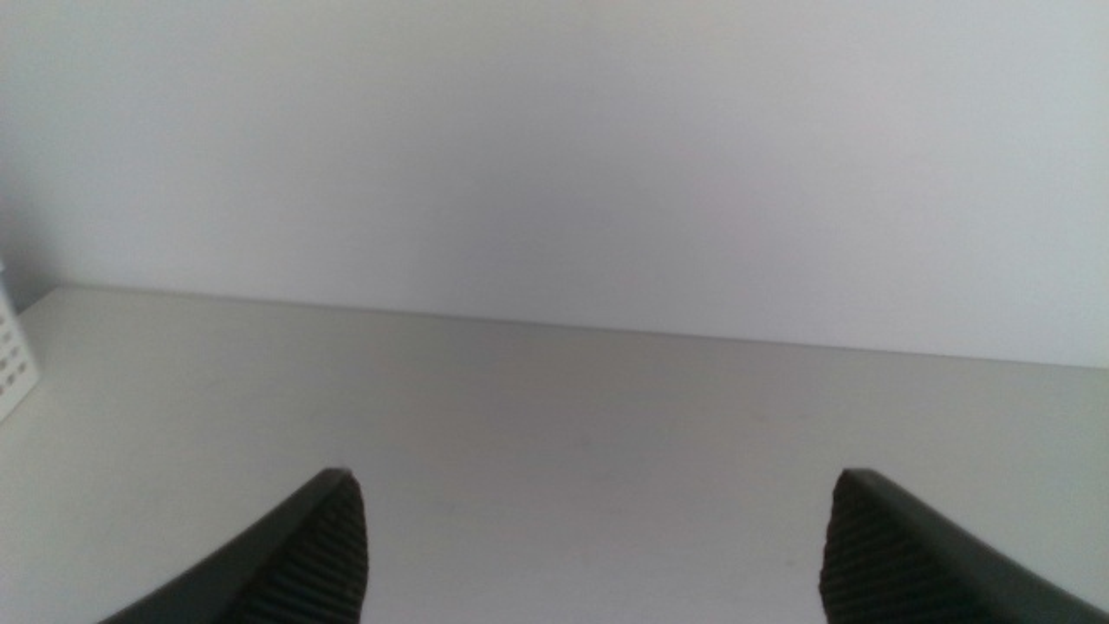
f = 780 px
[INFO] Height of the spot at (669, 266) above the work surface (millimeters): 77
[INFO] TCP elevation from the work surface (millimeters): 298
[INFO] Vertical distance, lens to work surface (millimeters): 389
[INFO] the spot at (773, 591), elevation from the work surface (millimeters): 0
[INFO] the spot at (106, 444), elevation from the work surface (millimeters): 28
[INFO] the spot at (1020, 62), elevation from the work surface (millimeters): 230
